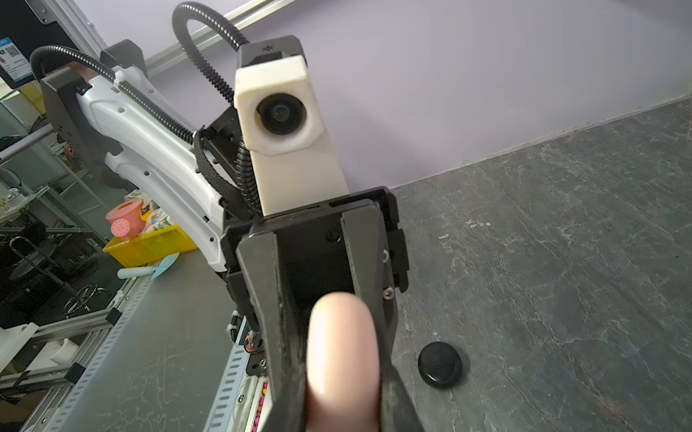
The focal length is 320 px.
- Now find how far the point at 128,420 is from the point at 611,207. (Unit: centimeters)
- ~78.3 centimetres.
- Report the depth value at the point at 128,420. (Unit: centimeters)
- ~52.4 centimetres.
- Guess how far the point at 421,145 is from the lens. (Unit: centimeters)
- ~66.0 centimetres.
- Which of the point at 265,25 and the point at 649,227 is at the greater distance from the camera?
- The point at 265,25.
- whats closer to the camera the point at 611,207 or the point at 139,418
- The point at 611,207.
